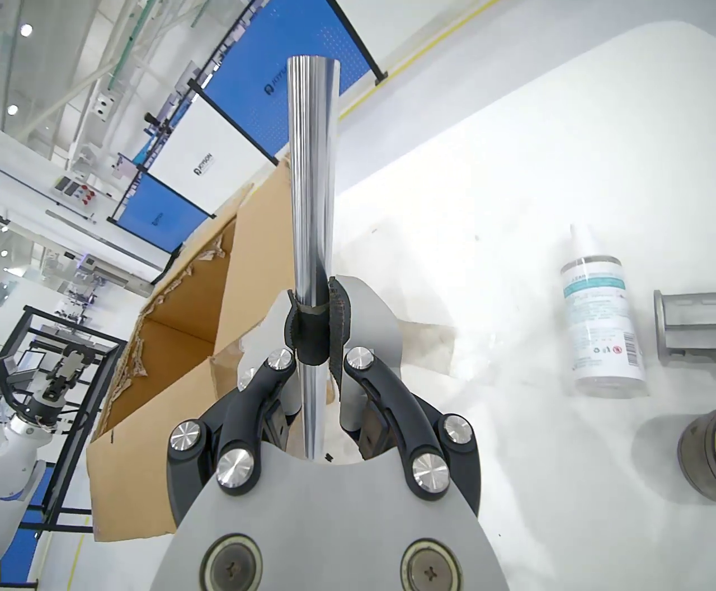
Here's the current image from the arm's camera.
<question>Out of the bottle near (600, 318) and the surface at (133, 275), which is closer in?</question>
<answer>the bottle near (600, 318)</answer>
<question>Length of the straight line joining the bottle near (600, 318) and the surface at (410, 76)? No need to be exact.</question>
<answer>2.6 meters</answer>
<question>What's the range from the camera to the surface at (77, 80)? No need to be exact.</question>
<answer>3.0 meters</answer>
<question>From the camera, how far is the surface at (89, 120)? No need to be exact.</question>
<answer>3.3 meters</answer>
